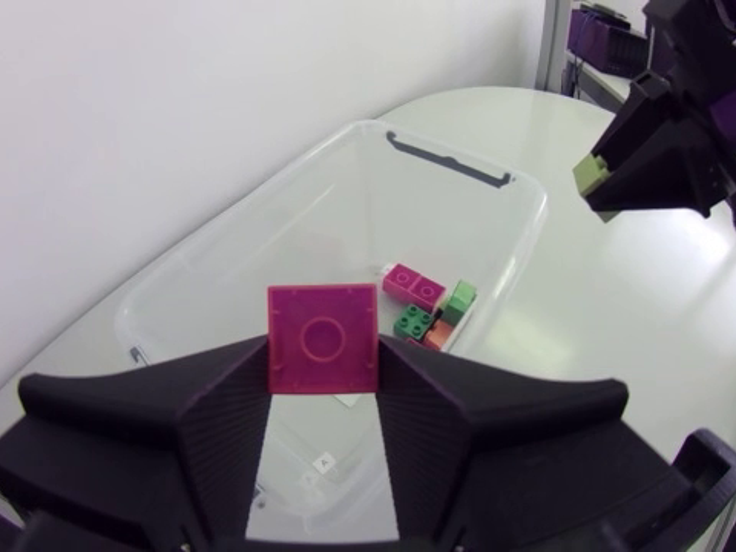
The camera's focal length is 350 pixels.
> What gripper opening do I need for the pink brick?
about 33 millimetres
